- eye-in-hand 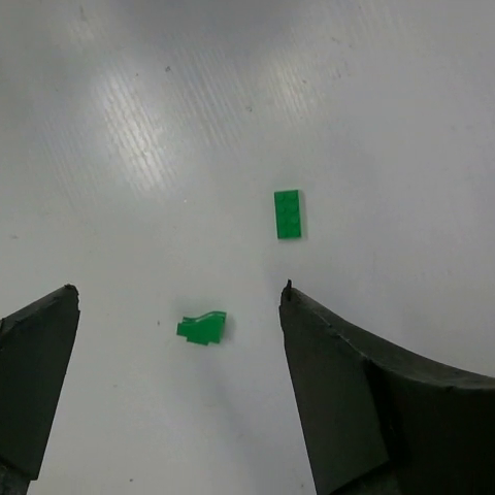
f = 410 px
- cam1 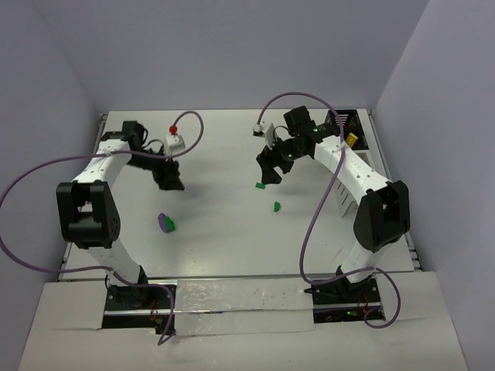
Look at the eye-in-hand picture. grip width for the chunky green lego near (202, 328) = 20 mm
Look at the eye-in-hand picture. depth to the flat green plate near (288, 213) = 267 mm
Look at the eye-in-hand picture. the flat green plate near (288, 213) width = 17 mm
